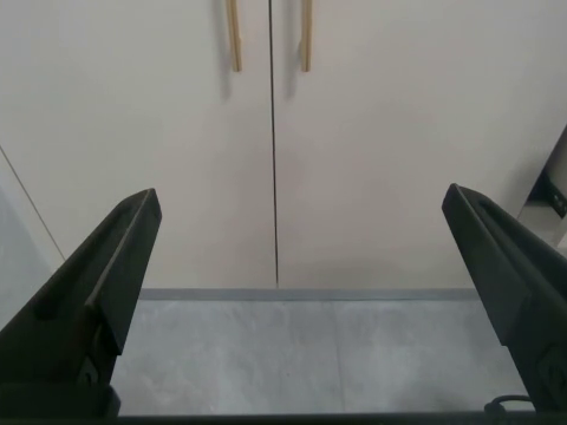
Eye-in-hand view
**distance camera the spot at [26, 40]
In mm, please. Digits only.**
439

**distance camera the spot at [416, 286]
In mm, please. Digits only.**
753

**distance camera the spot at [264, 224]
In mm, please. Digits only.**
640

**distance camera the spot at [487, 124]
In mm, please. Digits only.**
523

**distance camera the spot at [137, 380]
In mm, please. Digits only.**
719

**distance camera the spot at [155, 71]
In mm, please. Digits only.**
467

